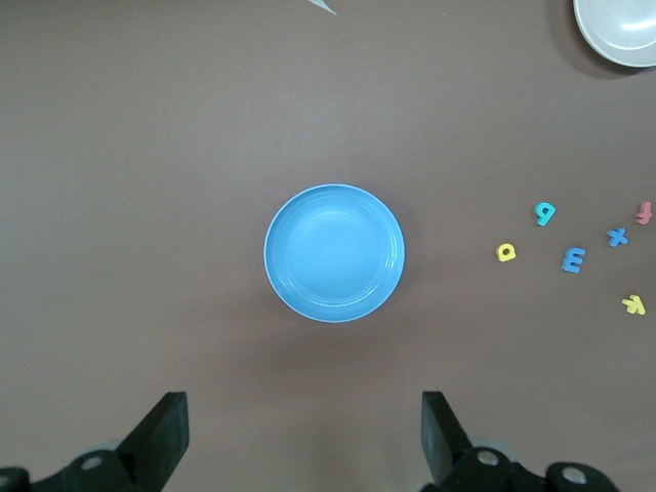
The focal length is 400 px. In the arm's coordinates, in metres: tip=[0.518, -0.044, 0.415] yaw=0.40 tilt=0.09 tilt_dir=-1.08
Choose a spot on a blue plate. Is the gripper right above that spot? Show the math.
Blue plate: pixel (333, 245)
Going straight down, the gripper lands at: (321, 243)
Offset right in the picture ≈ 0.017 m
Offset up in the picture ≈ -0.004 m
Picture right, in the arm's axes = (cos(yaw), sin(yaw)) = (cos(0.40), sin(0.40)) = (0.921, 0.389)
Picture up, in the arm's axes = (-sin(yaw), cos(yaw)) = (-0.389, 0.921)
Move = offset right × picture right + offset up × picture up = 0.017 × (0.921, 0.389) + (-0.004) × (-0.389, 0.921) = (0.017, 0.003) m
New position = tip + move = (0.518, -0.044) + (0.017, 0.003) = (0.535, -0.041) m
Length of the move = √(0.017² + 0.003²) = 0.017 m
Lined up (within 0.02 m)? 0.017 < 0.02, so yes
